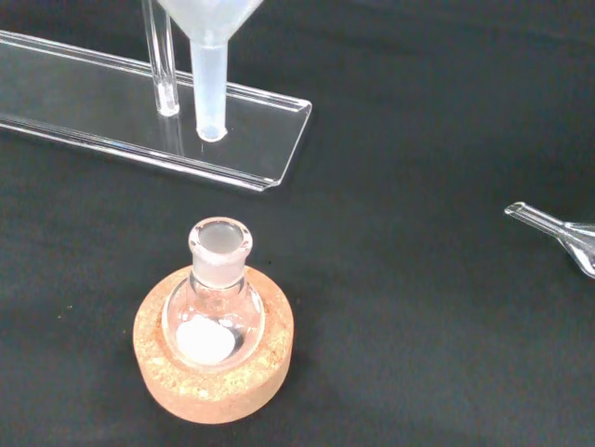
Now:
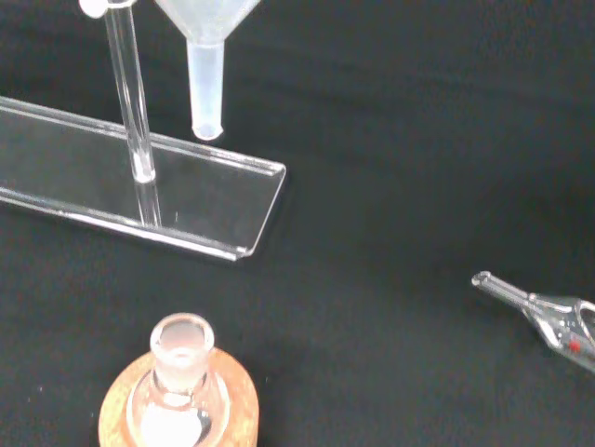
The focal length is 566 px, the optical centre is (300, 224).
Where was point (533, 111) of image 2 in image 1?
[560, 51]
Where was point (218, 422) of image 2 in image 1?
[252, 334]
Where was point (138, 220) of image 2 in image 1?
[163, 151]
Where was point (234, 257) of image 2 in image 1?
[261, 187]
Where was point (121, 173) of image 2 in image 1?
[144, 107]
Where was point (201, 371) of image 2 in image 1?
[239, 272]
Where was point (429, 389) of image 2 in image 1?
[462, 312]
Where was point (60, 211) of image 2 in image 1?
[84, 142]
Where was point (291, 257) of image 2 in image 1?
[318, 188]
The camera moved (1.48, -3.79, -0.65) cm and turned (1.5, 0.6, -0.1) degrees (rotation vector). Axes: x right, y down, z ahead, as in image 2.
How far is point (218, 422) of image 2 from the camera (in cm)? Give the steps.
Same point in image 1: (252, 334)
Lens distortion: small
With the camera's turn undone = (252, 334) rotated by (-1.5, -0.6, 0.1) degrees = (246, 349)
Disparity in y = 349 − 422 = -73 px
Pixels from centre = 349 − 224 = 125 px
Depth = (focal length × move down − pixels from centre × move ahead) / disparity = (566 × (-3.79) − 125 × (-0.65)) / (-73) = (-2145.14 − (-81.25)) / (-73) = -2063.89 / (-73) = 28.3 cm
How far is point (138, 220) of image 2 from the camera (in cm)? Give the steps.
Same point in image 1: (163, 151)
Lens distortion: small
With the camera's turn undone = (163, 151) rotated by (-1.5, -0.6, 0.1) degrees = (157, 166)
Disparity in y = 166 − 220 = -54 px
Pixels from centre = 166 − 224 = -58 px
Depth = (focal length × move down − pixels from centre × move ahead) / disparity = (566 × (-3.79) − (-58) × (-0.65)) / (-54) = (-2145.14 − 37.7) / (-54) = -2182.84 / (-54) = 40.4 cm
